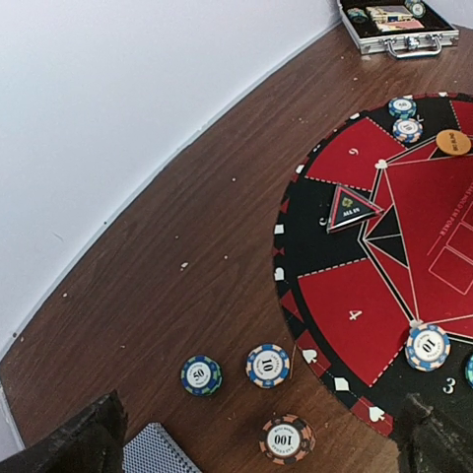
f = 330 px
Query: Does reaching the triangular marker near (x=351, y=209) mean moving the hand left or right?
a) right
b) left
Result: a)
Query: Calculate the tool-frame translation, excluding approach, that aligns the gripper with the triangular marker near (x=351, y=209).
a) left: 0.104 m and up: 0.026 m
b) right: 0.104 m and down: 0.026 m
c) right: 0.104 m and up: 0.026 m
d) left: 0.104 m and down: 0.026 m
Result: b)
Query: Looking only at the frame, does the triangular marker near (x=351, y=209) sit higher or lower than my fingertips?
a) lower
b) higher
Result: b)
